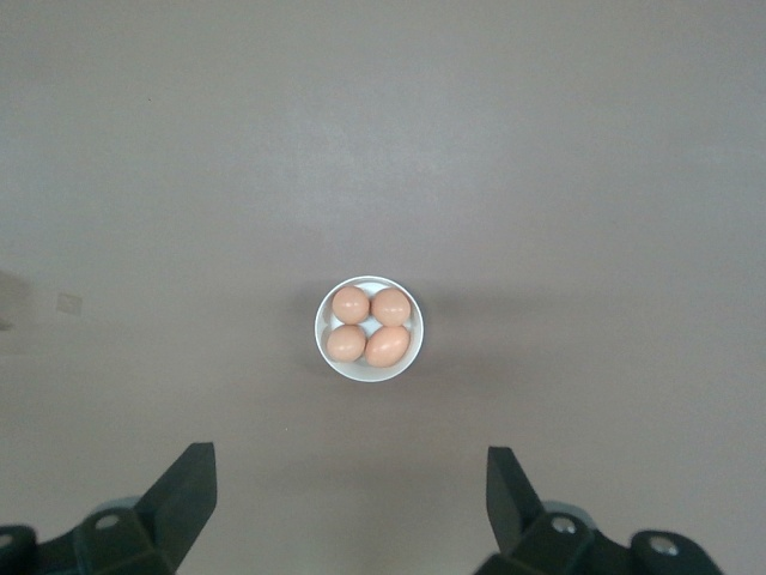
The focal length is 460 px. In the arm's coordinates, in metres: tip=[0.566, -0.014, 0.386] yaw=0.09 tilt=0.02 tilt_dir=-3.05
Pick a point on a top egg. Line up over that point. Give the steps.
Top egg: at (350, 302)
Going straight down, the gripper lands at: (379, 308)
Offset right in the picture ≈ -0.031 m
Offset up in the picture ≈ 0.008 m
Picture right, in the arm's axes = (cos(yaw), sin(yaw)) = (cos(0.09), sin(0.09)) = (0.996, 0.090)
Picture up, in the arm's axes = (-sin(yaw), cos(yaw)) = (-0.090, 0.996)
Move = offset right × picture right + offset up × picture up = -0.031 × (0.996, 0.090) + 0.008 × (-0.090, 0.996) = (-0.032, 0.005) m
Target = tip + move = (0.566, -0.014) + (-0.032, 0.005) = (0.534, -0.009) m
Length of the move = √((-0.032)² + 0.005²) = 0.032 m
Lined up before the move (within 0.02 m)? 0.032 ≥ 0.02, so no
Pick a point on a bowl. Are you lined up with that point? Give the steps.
Bowl: at (360, 370)
Going straight down, the gripper lands at: (379, 308)
Offset right in the picture ≈ -0.023 m
Offset up in the picture ≈ -0.072 m
Picture right, in the arm's axes = (cos(yaw), sin(yaw)) = (cos(0.09), sin(0.09)) = (0.996, 0.090)
Picture up, in the arm's axes = (-sin(yaw), cos(yaw)) = (-0.090, 0.996)
Move = offset right × picture right + offset up × picture up = -0.023 × (0.996, 0.090) + (-0.072) × (-0.090, 0.996) = (-0.016, -0.074) m
Target = tip + move = (0.566, -0.014) + (-0.016, -0.074) = (0.550, -0.088) m
Length of the move = √((-0.016)² + (-0.074)²) = 0.076 m
Lined up (within 0.02 m)? 0.076 ≥ 0.02, so no
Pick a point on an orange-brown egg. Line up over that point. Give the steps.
Orange-brown egg: at (347, 342)
Going straight down, the gripper lands at: (379, 308)
Offset right in the picture ≈ -0.035 m
Offset up in the picture ≈ -0.036 m
Picture right, in the arm's axes = (cos(yaw), sin(yaw)) = (cos(0.09), sin(0.09)) = (0.996, 0.090)
Picture up, in the arm's axes = (-sin(yaw), cos(yaw)) = (-0.090, 0.996)
Move = offset right × picture right + offset up × picture up = -0.035 × (0.996, 0.090) + (-0.036) × (-0.090, 0.996) = (-0.032, -0.039) m
Target = tip + move = (0.566, -0.014) + (-0.032, -0.039) = (0.534, -0.053) m
Length of the move = √((-0.032)² + (-0.039)²) = 0.050 m
Lined up before the move (within 0.02 m)? 0.050 ≥ 0.02, so no
